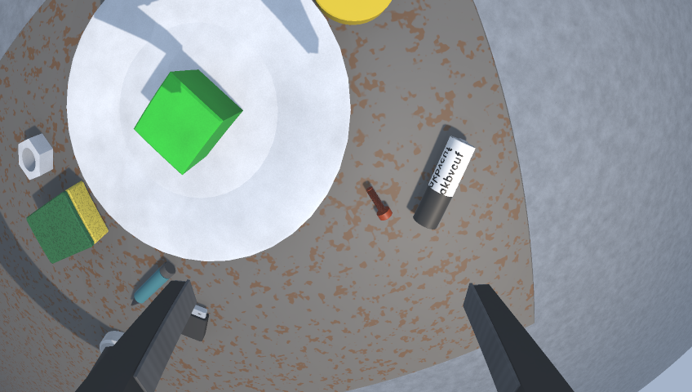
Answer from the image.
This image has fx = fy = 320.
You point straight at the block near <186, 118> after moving 8.9 centimetres to the left and 3.3 centimetres up.
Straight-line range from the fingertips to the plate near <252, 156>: 16.8 centimetres.
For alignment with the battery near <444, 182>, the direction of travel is right.
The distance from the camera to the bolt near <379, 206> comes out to 24.4 centimetres.
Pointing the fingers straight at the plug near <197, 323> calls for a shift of 14.5 centimetres to the left and 17.3 centimetres down.
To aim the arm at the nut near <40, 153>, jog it 28.0 centimetres to the left and 1.5 centimetres up.
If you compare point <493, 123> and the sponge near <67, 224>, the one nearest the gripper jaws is point <493, 123>.
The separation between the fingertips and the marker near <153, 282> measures 25.7 centimetres.
